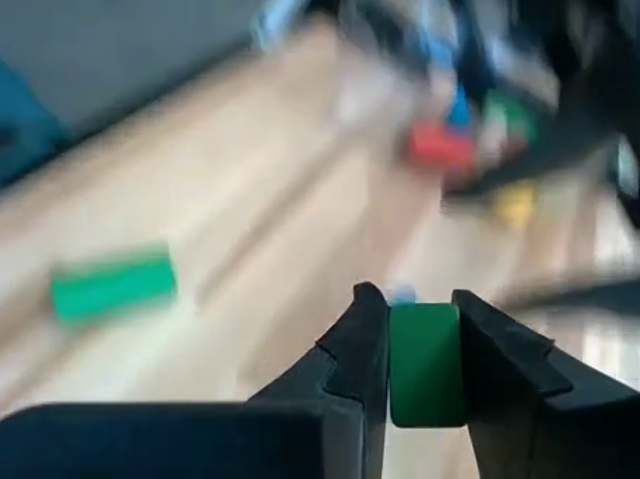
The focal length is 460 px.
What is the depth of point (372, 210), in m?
0.380
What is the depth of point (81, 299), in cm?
24.2
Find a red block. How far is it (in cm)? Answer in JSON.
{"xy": [440, 148], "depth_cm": 42.3}
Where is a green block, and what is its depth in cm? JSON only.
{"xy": [424, 324], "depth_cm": 9.3}
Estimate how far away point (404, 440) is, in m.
0.275
